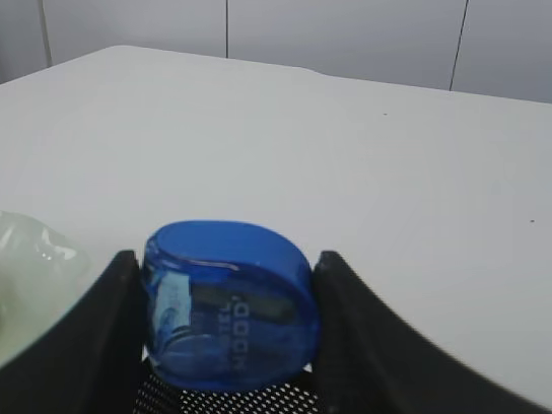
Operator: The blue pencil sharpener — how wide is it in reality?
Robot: 3.5 cm
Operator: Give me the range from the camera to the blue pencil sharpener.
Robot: 10.3 cm
